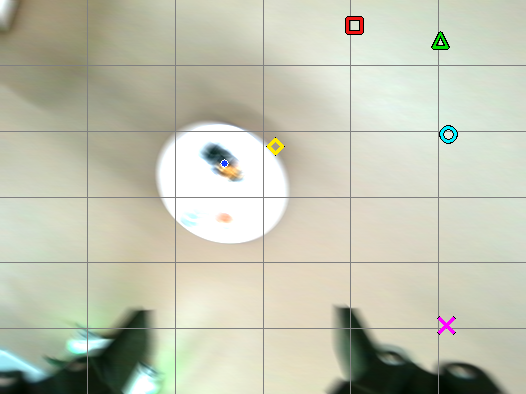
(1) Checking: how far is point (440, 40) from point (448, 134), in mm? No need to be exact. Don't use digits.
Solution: one hundred fourteen millimetres
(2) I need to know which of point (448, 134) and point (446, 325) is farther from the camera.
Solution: point (446, 325)
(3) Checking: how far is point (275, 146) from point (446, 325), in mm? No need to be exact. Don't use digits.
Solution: three hundred ninety-eight millimetres
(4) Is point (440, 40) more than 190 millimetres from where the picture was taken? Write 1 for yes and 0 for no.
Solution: 1
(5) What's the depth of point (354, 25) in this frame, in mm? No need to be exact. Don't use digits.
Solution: three hundred eighty-five millimetres
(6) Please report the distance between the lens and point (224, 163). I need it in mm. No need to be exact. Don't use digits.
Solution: four hundred thirty-eight millimetres
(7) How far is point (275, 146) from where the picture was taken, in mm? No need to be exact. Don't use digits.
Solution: four hundred fifty-five millimetres
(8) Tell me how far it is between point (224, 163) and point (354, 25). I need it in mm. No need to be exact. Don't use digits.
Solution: two hundred thirty-eight millimetres
